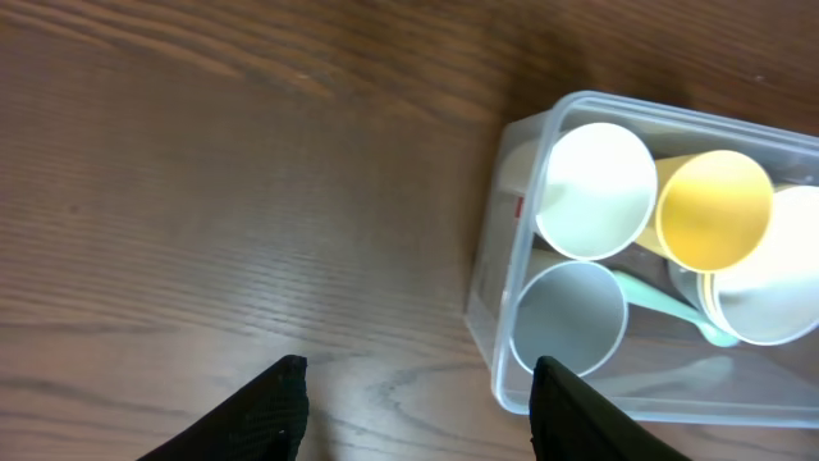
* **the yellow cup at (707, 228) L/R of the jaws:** right
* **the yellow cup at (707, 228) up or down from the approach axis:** down
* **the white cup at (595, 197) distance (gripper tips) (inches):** 7.6
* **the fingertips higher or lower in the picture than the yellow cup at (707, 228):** lower
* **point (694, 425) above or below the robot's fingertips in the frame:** below
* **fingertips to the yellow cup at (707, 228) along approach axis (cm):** 17.7
